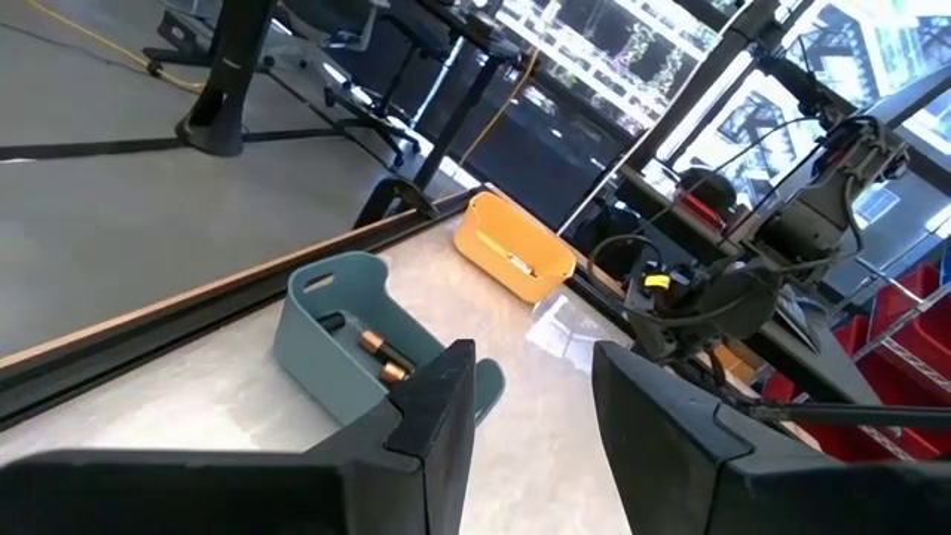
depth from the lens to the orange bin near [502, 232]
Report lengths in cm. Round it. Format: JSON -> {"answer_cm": 65}
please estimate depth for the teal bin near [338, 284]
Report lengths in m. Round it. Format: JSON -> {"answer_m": 0.37}
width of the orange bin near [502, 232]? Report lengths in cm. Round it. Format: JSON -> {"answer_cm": 14}
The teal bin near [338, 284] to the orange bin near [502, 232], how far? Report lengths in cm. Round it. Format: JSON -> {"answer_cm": 33}
